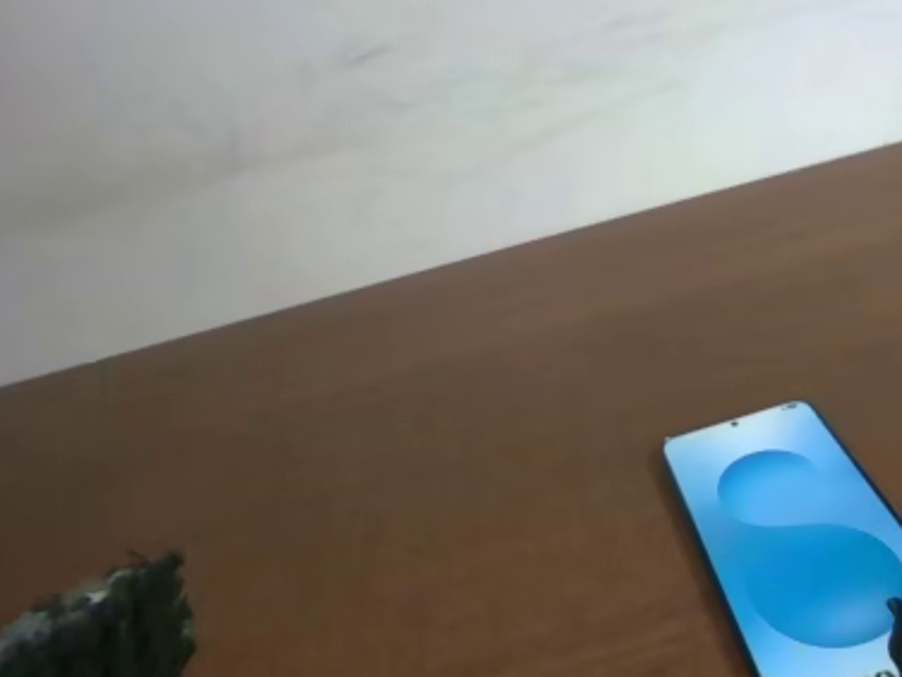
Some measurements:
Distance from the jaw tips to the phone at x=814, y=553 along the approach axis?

16.2 centimeters

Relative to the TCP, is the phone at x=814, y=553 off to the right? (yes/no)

Yes

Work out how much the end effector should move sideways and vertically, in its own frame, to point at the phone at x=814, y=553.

Right 9.9 centimeters, down 13.5 centimeters

